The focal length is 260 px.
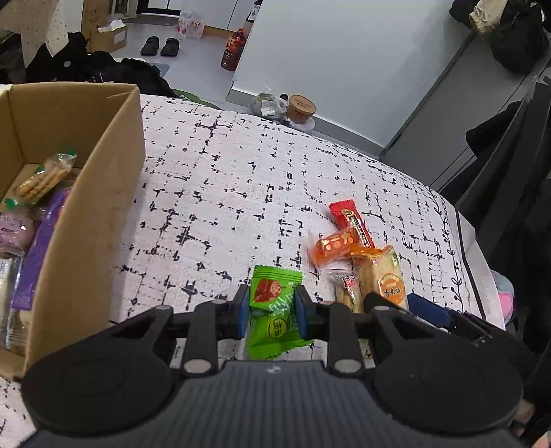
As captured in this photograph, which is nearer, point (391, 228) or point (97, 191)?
point (97, 191)

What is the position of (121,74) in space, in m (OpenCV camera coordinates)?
(-0.565, -0.581, 0.703)

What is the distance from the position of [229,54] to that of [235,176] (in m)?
1.489

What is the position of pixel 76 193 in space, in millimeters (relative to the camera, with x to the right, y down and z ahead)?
(-93, -17, 95)

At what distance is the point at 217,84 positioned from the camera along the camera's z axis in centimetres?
127.3

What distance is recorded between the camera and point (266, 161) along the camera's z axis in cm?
28.2

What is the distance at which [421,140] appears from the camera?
1071mm

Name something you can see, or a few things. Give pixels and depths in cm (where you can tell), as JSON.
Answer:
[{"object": "patterned tablecloth", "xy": [224, 192], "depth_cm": 24.5}, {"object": "brown lidded jar", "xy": [300, 108], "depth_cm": 107.7}, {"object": "green snack packet", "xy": [272, 330], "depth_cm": 13.5}, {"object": "purple packet", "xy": [37, 248]}, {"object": "open cardboard box", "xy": [103, 206], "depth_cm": 12.8}, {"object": "biscuit pack", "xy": [45, 179]}]

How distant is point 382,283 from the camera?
203mm

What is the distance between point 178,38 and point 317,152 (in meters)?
2.104

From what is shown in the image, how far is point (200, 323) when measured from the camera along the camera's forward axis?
0.270 feet

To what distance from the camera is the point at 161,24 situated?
1.732 meters

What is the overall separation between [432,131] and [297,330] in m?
1.267

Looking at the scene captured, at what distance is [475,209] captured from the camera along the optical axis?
35.2 cm

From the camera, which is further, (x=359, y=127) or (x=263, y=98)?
(x=359, y=127)

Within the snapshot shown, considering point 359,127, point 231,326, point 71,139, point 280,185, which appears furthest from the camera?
point 359,127

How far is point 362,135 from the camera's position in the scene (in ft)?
4.330

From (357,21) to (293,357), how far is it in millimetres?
1265
